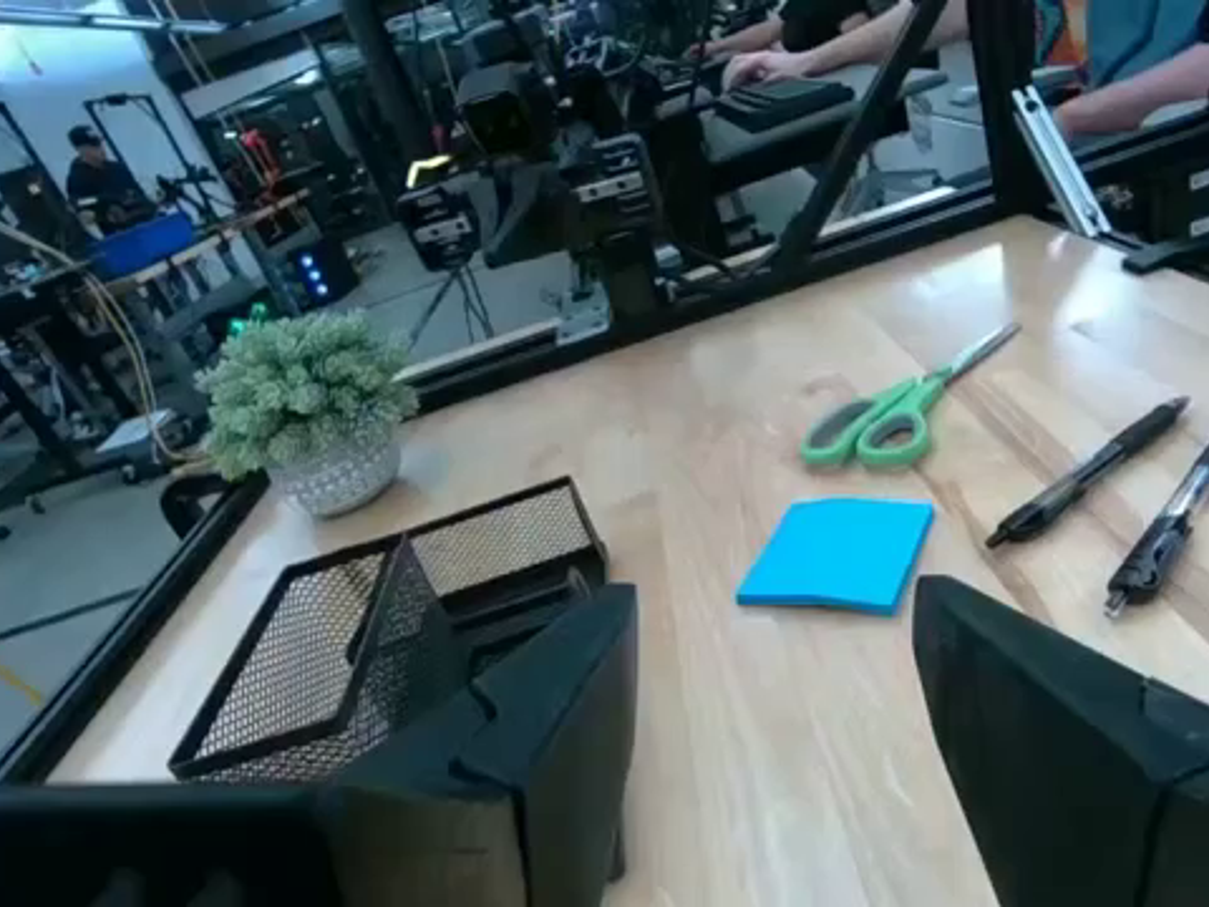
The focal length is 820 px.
dist the organizer at x=384, y=621 to the green spiky plant at x=300, y=389: 34.4 cm
more remote of the organizer at x=384, y=621 and the green spiky plant at x=300, y=389: the green spiky plant
the green spiky plant at x=300, y=389 width: 13.0 cm
